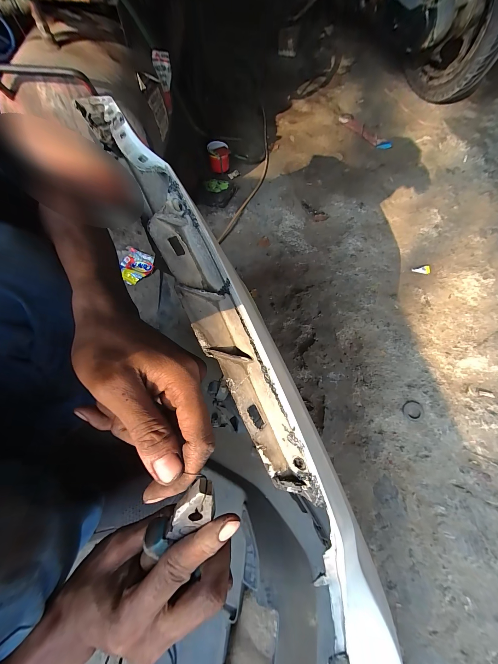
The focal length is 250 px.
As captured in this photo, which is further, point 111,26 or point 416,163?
point 416,163

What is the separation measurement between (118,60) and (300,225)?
579mm

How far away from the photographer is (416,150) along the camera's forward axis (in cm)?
95.2

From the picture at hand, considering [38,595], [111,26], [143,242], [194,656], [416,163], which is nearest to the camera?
[38,595]

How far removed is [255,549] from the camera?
441mm

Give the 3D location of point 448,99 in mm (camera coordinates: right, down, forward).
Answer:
(774, -903, 967)

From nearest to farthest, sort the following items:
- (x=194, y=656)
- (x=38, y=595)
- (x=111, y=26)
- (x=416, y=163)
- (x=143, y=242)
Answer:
(x=38, y=595), (x=194, y=656), (x=111, y=26), (x=143, y=242), (x=416, y=163)

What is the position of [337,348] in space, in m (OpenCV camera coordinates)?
(0.227, 0.042, 0.638)

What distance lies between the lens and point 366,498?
502 mm

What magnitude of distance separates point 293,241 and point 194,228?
673mm

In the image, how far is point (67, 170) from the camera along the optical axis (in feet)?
1.910

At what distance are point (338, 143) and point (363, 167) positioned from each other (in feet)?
0.547

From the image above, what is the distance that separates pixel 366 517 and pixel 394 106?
4.967 feet

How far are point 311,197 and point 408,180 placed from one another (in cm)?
35.3

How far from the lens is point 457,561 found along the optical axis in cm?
46.0

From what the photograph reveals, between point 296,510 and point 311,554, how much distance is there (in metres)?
0.067

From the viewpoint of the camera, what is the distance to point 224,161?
0.878 meters

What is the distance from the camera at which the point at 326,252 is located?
30.70 inches

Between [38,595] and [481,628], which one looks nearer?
[38,595]

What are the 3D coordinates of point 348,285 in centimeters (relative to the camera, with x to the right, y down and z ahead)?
(28.8, -13.3, 71.9)

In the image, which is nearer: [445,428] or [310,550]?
[310,550]

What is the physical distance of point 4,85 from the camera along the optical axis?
1.419 feet

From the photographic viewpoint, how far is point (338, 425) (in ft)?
1.839
